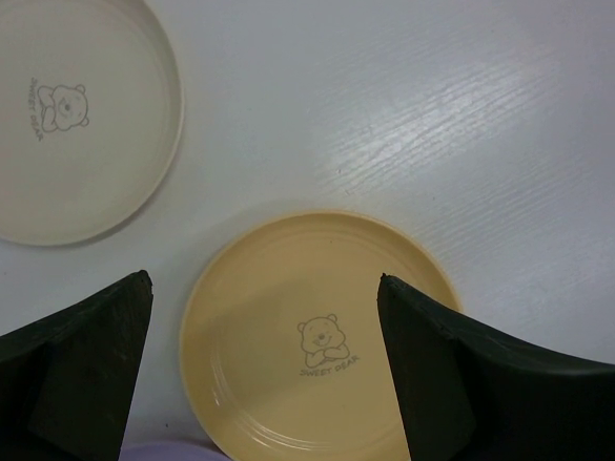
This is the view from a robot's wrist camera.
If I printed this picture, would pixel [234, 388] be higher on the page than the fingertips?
no

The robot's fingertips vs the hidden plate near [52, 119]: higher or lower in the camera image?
lower

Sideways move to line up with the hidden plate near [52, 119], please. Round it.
16 cm left

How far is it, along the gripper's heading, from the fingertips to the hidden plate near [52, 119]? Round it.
17 cm

